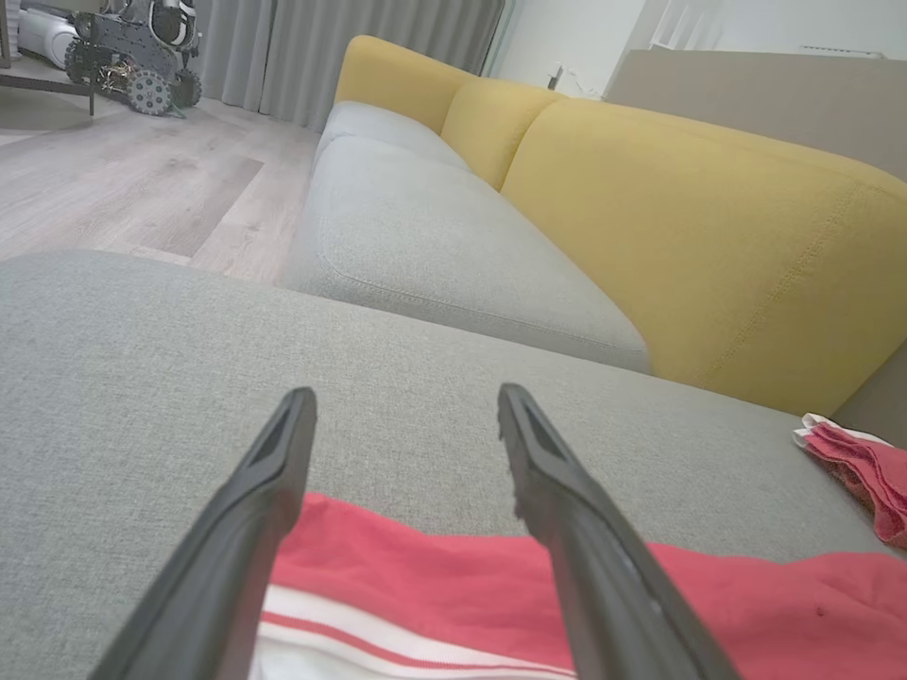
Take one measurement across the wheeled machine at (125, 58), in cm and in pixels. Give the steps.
Real size ≈ 61.3 cm
Opposite edges: (64, 58), (192, 58)
Size in pixels = 192 − 64 = 128 px
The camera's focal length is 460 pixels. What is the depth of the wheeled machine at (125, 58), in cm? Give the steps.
Depth = focal length × real size ÷ size in pixels = 460 × 61.3 ÷ 128 = 220.3 cm
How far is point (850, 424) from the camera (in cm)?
73.3
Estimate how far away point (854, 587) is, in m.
0.267
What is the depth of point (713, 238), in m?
0.718
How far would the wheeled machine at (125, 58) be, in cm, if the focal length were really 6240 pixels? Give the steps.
Depth = focal length × real size ÷ size in pixels = 6240 × 61.3 ÷ 128 = 2988.4 cm
